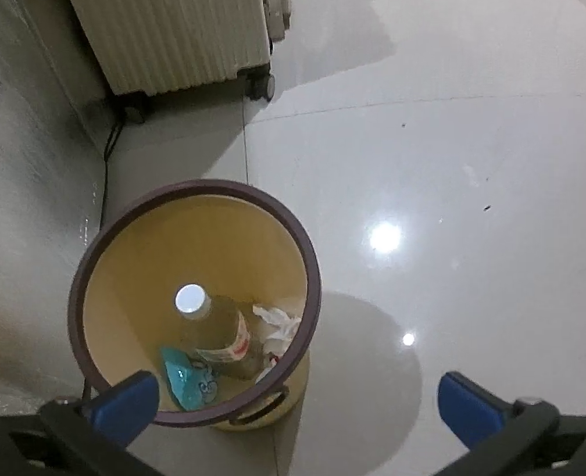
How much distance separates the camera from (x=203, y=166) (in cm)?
81.8

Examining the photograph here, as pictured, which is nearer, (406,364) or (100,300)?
(100,300)

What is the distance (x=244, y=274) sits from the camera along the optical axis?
0.55m

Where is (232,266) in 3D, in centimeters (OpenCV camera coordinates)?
(-7.5, 3.5, 53.5)

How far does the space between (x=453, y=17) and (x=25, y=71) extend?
1.05 m

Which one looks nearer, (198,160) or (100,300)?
(100,300)

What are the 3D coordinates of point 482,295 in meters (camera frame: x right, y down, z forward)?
(0.296, 0.087, 0.628)

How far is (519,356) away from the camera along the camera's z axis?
1.867 feet

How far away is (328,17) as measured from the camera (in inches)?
41.99

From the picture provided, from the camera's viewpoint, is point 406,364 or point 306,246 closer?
point 306,246

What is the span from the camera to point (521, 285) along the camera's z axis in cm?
62.7

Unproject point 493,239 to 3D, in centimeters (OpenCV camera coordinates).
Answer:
(33.6, -0.2, 67.5)

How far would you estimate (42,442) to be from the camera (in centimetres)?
7.5

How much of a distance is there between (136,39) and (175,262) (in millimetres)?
503

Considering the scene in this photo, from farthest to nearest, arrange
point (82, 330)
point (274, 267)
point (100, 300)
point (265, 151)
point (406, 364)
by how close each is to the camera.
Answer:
point (265, 151)
point (406, 364)
point (274, 267)
point (100, 300)
point (82, 330)

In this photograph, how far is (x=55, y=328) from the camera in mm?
530

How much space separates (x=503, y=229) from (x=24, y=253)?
73.7 centimetres

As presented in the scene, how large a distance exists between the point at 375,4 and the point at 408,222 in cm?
74.6

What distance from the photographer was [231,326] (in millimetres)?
465

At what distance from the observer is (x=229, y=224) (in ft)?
1.56

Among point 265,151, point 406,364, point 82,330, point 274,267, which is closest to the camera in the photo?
point 82,330

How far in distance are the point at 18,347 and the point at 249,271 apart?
0.31m
